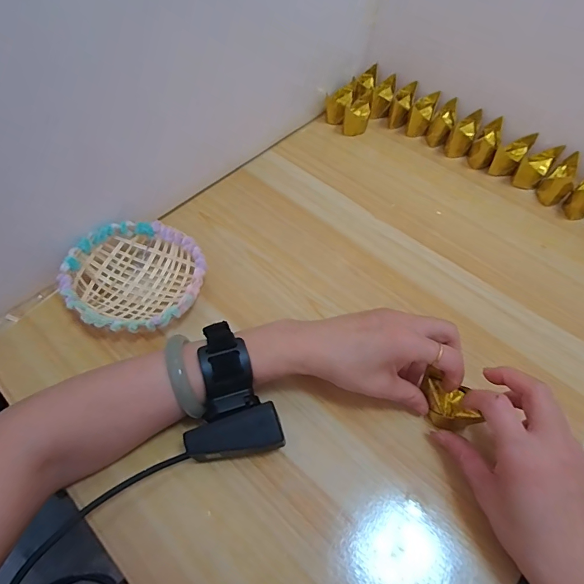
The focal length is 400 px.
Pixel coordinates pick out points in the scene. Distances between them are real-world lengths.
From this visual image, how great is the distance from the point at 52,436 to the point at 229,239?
0.252 m

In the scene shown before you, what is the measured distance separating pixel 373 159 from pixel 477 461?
0.386 m

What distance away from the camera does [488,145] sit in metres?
0.490

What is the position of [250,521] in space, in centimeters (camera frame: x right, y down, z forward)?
(-3.0, 16.5, 28.7)

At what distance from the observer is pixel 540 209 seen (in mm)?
478

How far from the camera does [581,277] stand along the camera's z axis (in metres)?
0.417

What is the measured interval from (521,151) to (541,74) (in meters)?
0.097

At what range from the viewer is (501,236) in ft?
1.460

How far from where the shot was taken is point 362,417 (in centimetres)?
33.4

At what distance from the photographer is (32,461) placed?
0.800ft

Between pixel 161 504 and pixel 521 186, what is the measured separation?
0.519m

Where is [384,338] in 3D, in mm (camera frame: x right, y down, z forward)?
(68, 34, 291)

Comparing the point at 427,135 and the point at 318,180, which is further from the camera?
the point at 427,135

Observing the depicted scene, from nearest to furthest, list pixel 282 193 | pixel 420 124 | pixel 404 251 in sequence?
pixel 404 251 < pixel 282 193 < pixel 420 124

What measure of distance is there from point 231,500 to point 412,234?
1.064 ft

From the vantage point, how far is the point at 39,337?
368 mm

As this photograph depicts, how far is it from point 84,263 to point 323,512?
0.308 metres

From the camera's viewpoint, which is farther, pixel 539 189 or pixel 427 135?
pixel 427 135

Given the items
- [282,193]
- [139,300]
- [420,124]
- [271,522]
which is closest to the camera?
[271,522]

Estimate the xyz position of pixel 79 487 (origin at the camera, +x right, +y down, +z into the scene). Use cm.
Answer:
(-15.8, 14.6, 29.7)

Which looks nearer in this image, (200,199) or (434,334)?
(434,334)

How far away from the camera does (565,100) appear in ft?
1.611

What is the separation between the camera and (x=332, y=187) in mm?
487
